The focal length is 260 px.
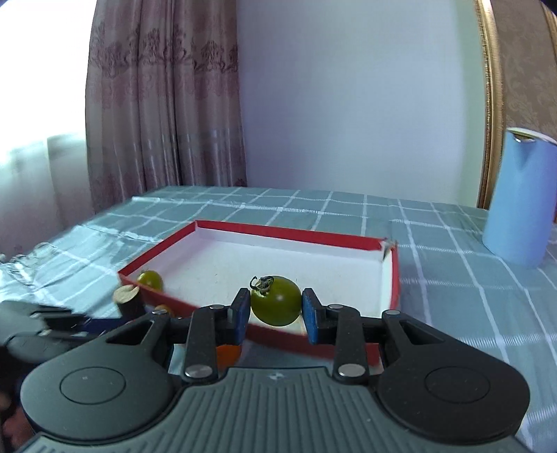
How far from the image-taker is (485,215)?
20.35 inches

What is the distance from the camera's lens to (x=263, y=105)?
1.258 m

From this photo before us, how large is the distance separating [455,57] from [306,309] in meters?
1.150

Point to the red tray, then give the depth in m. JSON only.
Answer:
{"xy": [395, 279], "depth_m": 0.265}

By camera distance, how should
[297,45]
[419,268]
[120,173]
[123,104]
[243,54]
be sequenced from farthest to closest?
[243,54] > [297,45] > [120,173] > [123,104] > [419,268]

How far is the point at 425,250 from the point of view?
1.227 feet

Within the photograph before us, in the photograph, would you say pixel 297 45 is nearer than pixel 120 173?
No

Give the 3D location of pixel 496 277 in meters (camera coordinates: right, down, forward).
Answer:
(0.334, 0.068, 0.284)

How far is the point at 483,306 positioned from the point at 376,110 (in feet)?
3.159

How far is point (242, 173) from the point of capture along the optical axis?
58.10 inches

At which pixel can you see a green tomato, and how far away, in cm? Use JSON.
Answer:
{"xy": [277, 305], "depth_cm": 13.1}

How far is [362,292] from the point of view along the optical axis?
0.962ft

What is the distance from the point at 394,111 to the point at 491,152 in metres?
0.438

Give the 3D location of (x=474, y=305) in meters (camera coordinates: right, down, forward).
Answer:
(0.245, 0.089, 0.244)

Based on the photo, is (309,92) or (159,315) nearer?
(159,315)

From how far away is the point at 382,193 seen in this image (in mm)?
1081

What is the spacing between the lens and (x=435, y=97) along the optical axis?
2.599ft

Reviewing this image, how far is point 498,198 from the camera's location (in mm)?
346

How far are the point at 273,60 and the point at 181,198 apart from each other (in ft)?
3.014
